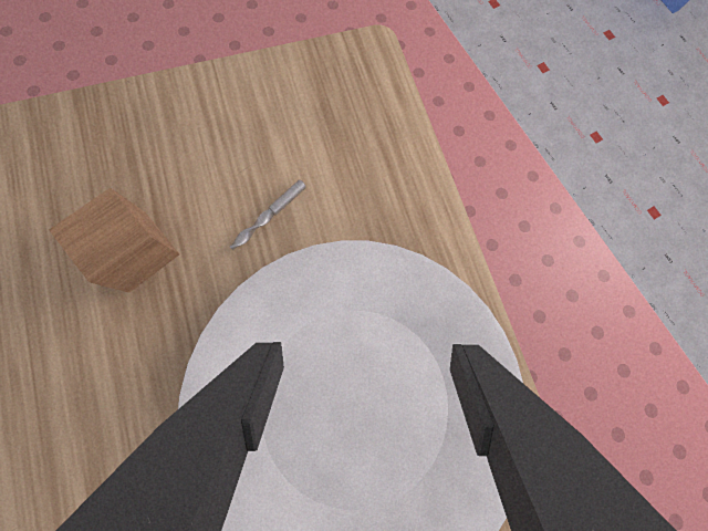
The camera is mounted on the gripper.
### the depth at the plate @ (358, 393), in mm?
225 millimeters

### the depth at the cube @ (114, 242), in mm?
201 millimeters

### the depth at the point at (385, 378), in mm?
227 millimeters

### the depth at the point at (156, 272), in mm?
238 millimeters

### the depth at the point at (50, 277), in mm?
233 millimeters

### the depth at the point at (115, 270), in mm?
204 millimeters

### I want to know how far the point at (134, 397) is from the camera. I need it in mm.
220 millimeters

